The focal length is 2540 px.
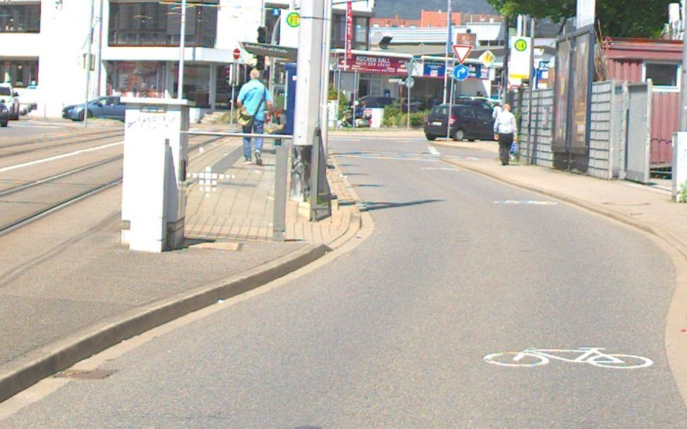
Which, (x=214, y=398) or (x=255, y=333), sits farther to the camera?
(x=255, y=333)

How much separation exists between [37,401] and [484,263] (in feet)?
37.9

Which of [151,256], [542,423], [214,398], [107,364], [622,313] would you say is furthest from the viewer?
[151,256]

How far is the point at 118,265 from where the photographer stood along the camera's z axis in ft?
67.1

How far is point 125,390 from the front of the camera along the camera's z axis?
43.4 ft

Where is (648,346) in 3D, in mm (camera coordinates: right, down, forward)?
(1894, 817, 15820)

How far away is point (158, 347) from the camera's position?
1556cm

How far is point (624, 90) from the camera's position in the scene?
2134 inches

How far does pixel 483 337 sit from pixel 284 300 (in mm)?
3376

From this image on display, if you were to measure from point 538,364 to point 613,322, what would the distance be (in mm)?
2938

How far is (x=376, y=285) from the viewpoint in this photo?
69.3 feet

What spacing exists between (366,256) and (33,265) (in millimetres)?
5218

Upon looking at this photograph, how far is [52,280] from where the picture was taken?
727 inches

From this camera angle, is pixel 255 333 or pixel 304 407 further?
pixel 255 333

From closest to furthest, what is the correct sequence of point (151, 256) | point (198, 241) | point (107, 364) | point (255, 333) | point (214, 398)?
point (214, 398) → point (107, 364) → point (255, 333) → point (151, 256) → point (198, 241)

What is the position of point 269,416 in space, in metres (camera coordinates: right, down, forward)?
(-0.35, 0.95, 12.13)

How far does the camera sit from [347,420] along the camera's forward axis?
12058 mm

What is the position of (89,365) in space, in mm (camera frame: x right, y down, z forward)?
(-1427, 842, 14337)

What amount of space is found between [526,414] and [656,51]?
47.4 m

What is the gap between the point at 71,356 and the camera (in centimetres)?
1392

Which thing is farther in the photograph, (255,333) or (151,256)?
(151,256)

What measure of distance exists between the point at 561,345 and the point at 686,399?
111 inches

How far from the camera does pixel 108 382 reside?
13604 mm
